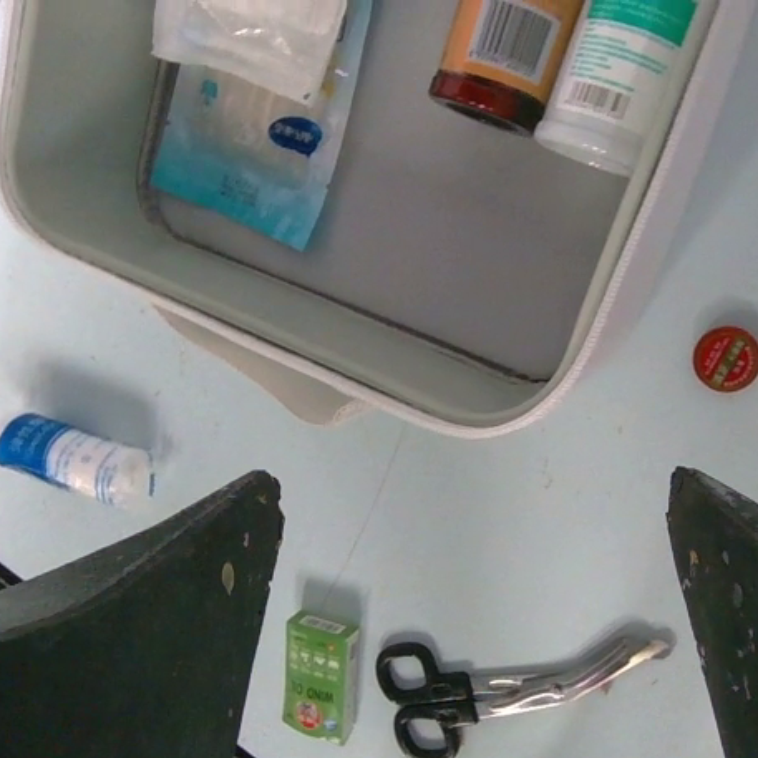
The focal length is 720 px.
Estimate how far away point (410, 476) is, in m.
0.34
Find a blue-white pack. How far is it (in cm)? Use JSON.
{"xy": [247, 153], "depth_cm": 32.5}
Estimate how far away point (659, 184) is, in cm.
20.4
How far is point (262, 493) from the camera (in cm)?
13.6
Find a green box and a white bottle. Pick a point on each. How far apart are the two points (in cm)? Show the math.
Green box: at (320, 655), depth ~ 34.9 cm
White bottle: at (75, 460), depth ~ 36.5 cm
Offset across the image ~ 16.1 cm
Depth offset = 36.5 - 34.9 = 1.6 cm
Straight-line distance = sqrt(offset across the image**2 + depth offset**2) = sqrt(16.1**2 + 1.6**2) = 16.2 cm
